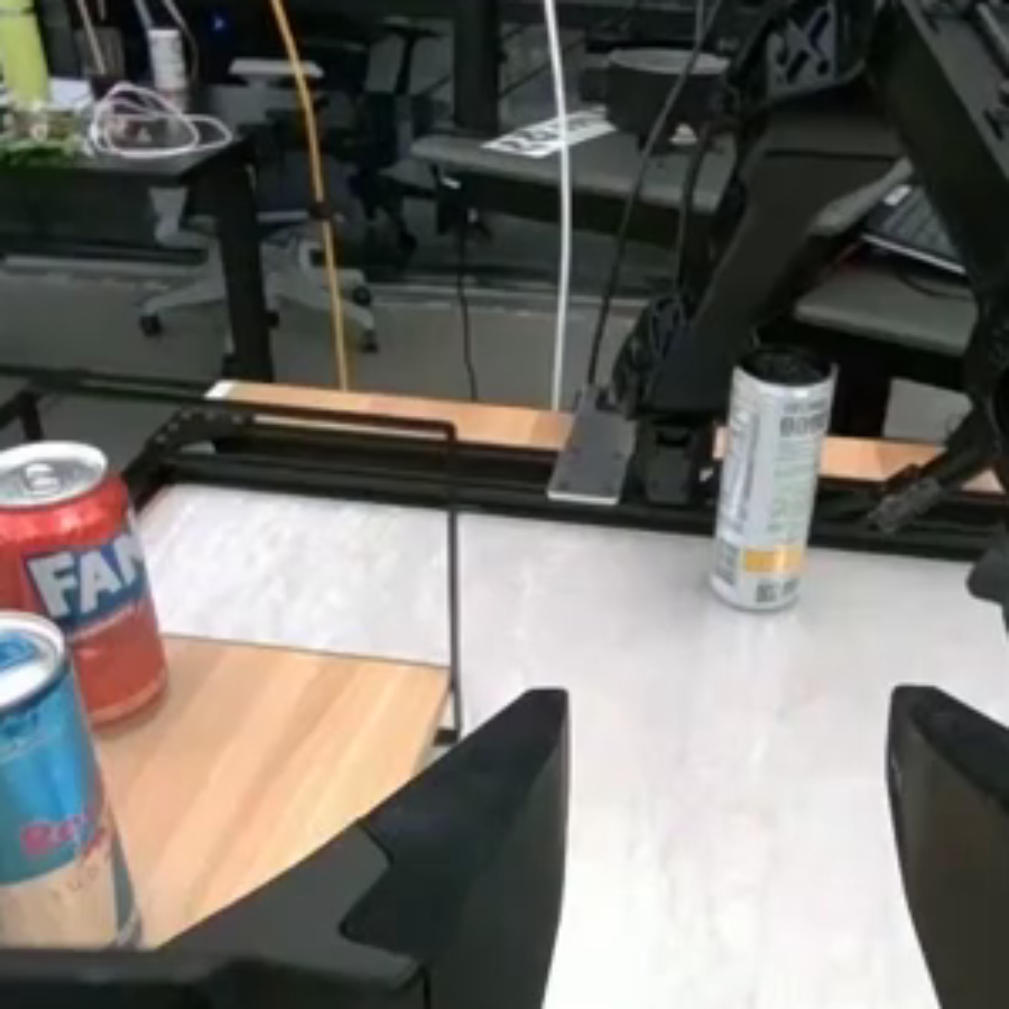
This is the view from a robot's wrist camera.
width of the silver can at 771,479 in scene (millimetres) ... 54
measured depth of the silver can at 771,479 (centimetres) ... 62
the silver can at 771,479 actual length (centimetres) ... 16
